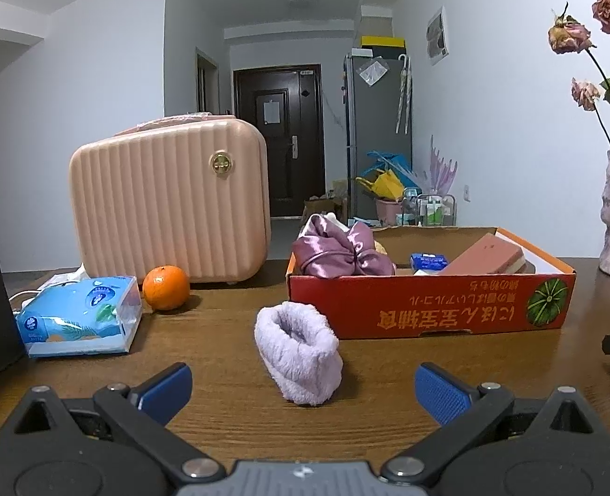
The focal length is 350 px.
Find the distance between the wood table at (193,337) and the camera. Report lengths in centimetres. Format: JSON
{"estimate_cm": 36.4}
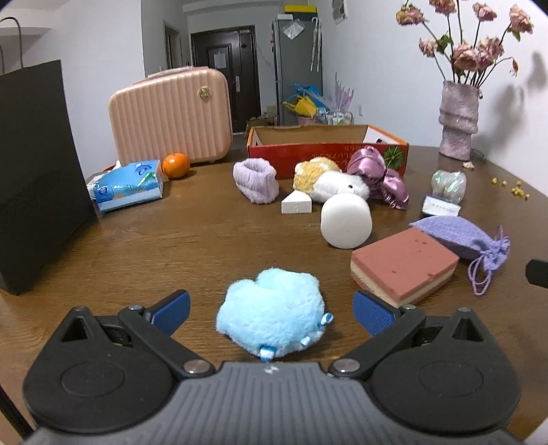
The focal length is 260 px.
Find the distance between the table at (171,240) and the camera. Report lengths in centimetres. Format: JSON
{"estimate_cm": 33.6}
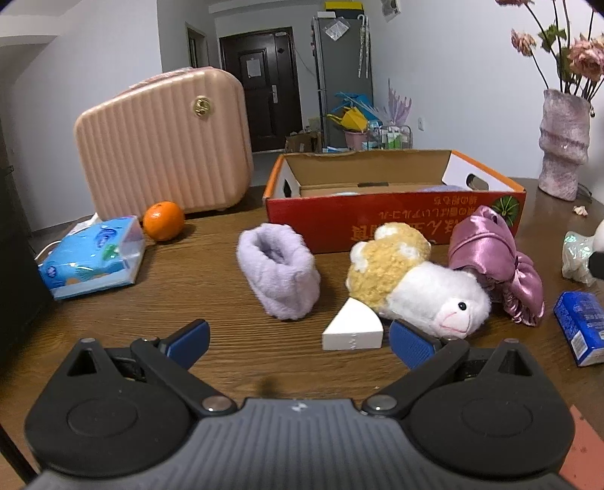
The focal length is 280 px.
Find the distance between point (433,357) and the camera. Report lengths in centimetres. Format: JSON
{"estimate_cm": 8.0}
